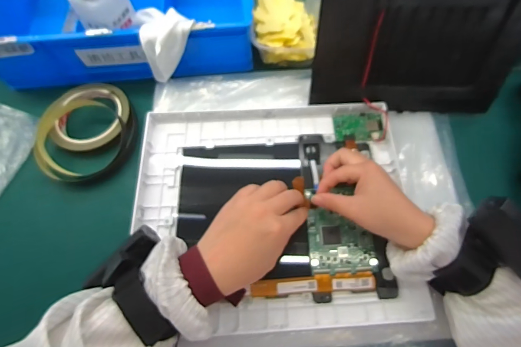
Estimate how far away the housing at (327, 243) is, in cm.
34.9
